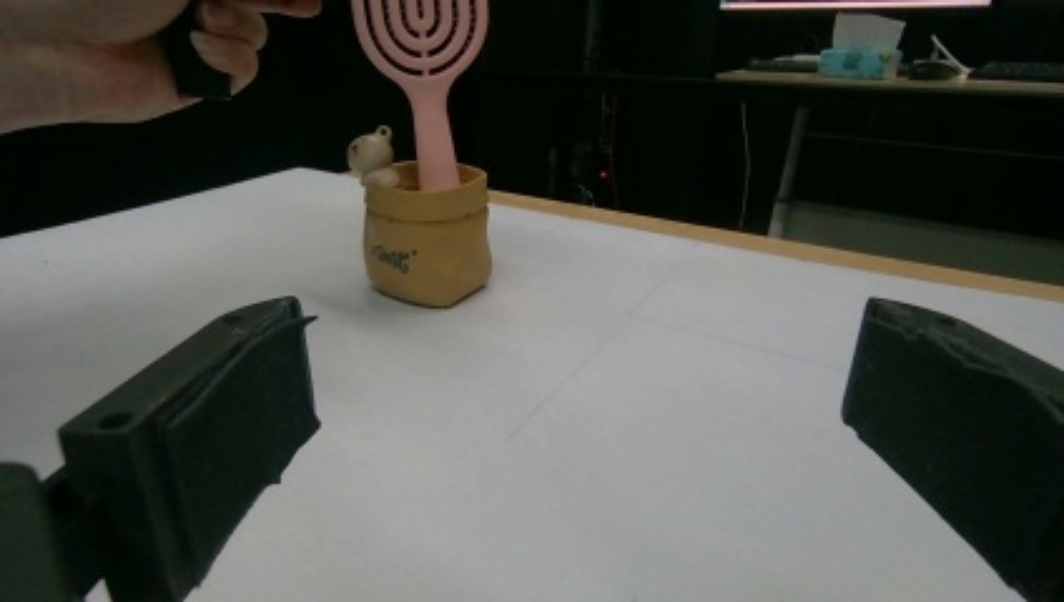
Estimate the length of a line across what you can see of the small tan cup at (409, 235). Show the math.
Physical span ≈ 7.5 cm
Endpoints: (365, 235), (485, 235)
Span in pixels = 485 − 365 = 120 px
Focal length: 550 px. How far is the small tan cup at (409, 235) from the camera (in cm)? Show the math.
Depth = focal length × physical span ÷ span in pixels = 550 × 7.5 ÷ 120 = 34.4 cm
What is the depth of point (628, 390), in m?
0.267
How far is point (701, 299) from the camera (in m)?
0.353
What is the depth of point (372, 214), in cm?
33.3
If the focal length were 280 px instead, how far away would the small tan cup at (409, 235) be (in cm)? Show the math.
Depth = focal length × physical span ÷ span in pixels = 280 × 7.5 ÷ 120 = 17.5 cm
